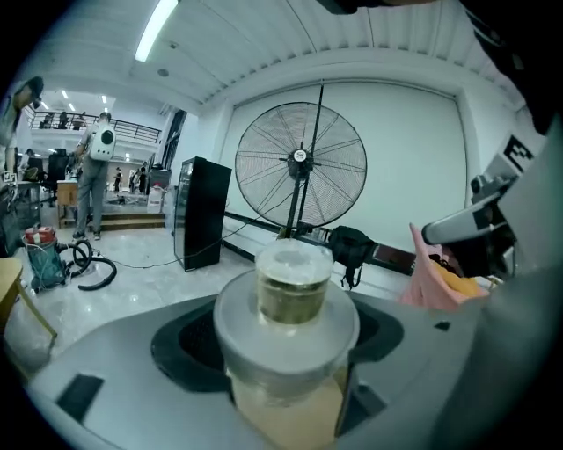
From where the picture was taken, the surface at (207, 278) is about one thousand one hundred thirty-two millimetres away.
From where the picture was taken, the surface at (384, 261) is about one thousand one hundred seventy-five millimetres away.
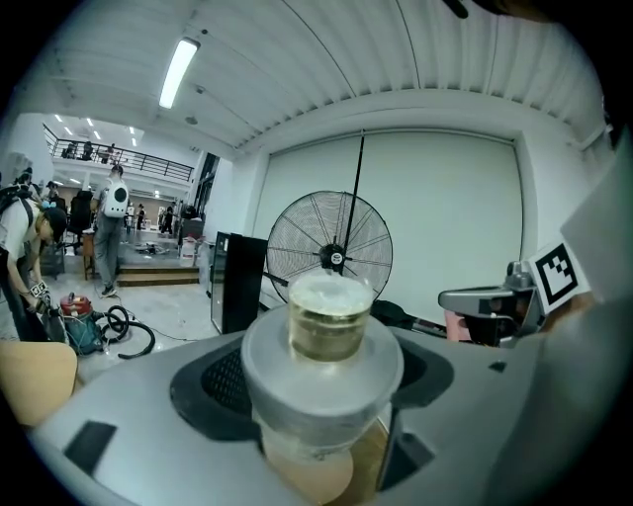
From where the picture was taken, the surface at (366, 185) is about one thousand five hundred forty-eight millimetres away.
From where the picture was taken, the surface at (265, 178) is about two thousand five hundred forty-five millimetres away.
